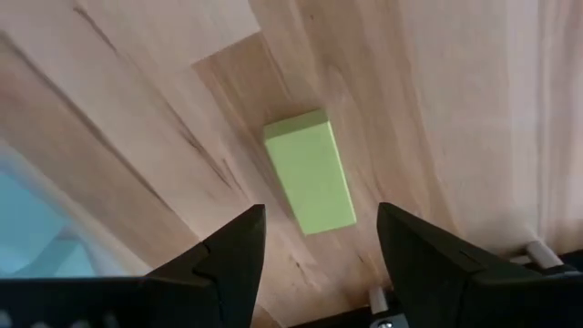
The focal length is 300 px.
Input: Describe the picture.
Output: A wrist or gripper camera looks down at a wooden surface, with a light green rectangular block lying between two black gripper fingers.
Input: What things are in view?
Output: A green block, a wooden surface, black gripper fingers and a blurry light blue object are in view.
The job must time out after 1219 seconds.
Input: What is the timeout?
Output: 1219 seconds
Input: what's the in-plane offset to the lime green bar @ [310, 171] from the tool tip's line
Output: left by 0.5 cm / up by 0.6 cm
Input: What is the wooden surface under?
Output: The green block
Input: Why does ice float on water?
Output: Ice floats because it is less dense than liquid water.
